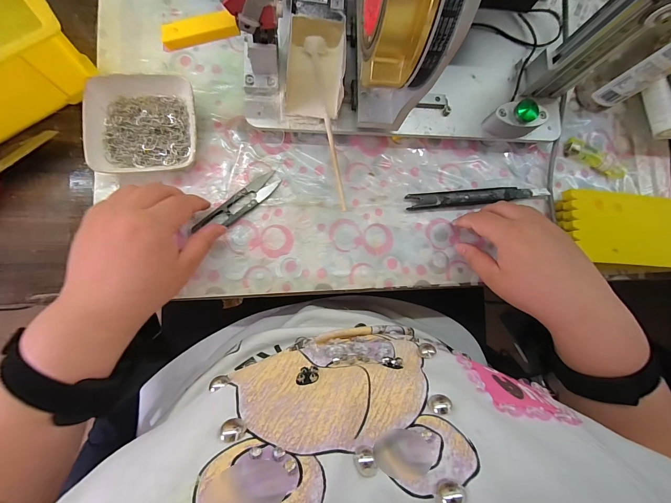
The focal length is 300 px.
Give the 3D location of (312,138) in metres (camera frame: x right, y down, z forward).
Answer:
(-0.025, -0.124, 0.330)

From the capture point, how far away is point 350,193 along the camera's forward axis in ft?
1.075

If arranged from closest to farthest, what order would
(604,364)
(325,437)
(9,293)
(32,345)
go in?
1. (325,437)
2. (32,345)
3. (604,364)
4. (9,293)

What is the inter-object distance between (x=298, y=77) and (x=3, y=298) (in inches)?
13.53

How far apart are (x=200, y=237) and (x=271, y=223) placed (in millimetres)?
73

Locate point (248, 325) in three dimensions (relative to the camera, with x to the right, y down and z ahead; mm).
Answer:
(-105, 88, 362)

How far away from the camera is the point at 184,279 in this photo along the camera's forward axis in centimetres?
25.0

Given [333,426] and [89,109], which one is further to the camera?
[89,109]

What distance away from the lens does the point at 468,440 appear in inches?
6.39

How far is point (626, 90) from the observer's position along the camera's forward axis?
1.084 feet

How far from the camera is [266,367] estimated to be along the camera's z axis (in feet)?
0.701

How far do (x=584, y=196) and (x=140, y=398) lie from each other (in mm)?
535

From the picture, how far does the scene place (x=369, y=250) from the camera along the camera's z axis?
32.2 cm

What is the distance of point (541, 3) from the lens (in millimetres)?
365

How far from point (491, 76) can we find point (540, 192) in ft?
0.465

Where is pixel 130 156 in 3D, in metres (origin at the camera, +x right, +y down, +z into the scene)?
(-0.197, -0.091, 0.290)

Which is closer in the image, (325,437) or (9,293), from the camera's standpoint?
(325,437)

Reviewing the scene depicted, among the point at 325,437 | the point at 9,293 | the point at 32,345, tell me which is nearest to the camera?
the point at 325,437

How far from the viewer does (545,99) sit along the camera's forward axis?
13.48 inches

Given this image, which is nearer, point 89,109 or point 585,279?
point 585,279

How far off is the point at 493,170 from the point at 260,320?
323mm

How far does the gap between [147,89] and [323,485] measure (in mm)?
361

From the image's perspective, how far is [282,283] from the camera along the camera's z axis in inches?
11.98
